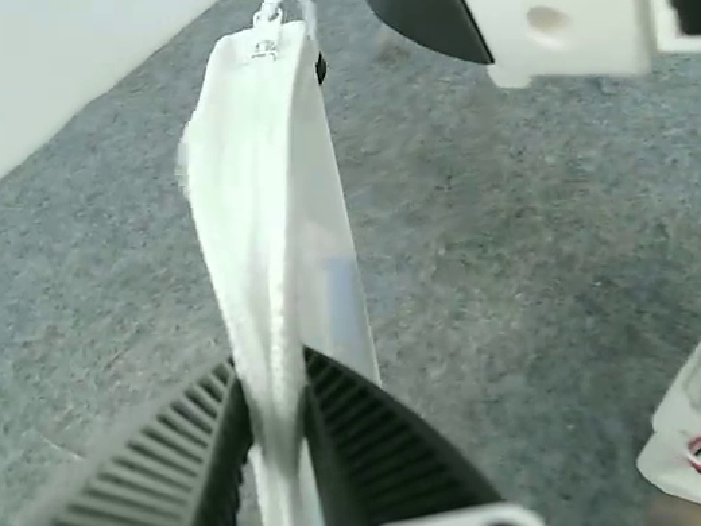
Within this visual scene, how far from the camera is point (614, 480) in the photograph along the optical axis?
0.255 meters

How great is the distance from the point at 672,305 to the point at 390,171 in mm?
165

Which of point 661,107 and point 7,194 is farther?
point 7,194

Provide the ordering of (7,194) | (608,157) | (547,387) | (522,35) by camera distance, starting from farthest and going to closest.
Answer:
1. (7,194)
2. (608,157)
3. (547,387)
4. (522,35)

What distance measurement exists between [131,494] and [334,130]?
1.101 ft

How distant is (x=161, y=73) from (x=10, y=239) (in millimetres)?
169

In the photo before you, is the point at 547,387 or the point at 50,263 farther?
the point at 50,263

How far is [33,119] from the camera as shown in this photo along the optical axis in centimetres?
45.8

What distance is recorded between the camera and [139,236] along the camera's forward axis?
1.251 feet

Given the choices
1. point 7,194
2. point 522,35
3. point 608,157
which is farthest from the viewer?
point 7,194

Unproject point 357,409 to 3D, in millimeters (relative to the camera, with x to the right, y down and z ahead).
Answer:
(1, 26, 107)

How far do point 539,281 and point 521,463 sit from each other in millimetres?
91

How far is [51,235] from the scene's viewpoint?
0.398 meters

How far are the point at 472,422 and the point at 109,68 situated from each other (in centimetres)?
39.3

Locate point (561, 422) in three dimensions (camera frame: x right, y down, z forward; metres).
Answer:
(0.092, 0.070, 0.271)

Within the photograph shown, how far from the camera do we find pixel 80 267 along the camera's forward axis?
0.377 metres

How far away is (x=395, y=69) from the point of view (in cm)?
41.5

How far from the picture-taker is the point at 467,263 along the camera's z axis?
32.3 cm

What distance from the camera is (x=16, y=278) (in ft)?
1.257

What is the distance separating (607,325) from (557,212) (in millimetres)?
69

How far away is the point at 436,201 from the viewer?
34.9 cm

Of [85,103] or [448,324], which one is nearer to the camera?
[448,324]

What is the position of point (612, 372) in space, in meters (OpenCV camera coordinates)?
(0.117, 0.049, 0.278)
